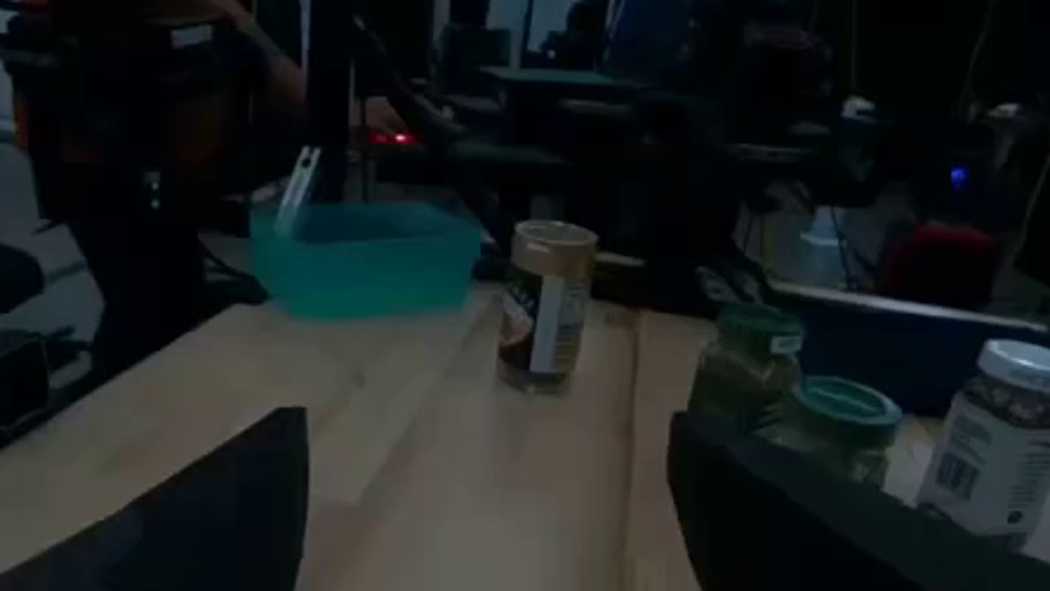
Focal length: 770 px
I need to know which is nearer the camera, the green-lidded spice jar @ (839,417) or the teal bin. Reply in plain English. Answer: The green-lidded spice jar, it seems.
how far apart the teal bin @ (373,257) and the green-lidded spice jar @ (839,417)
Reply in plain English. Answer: Roughly 15.8 in in a straight line.
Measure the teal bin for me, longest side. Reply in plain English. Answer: That's around 7.7 in.
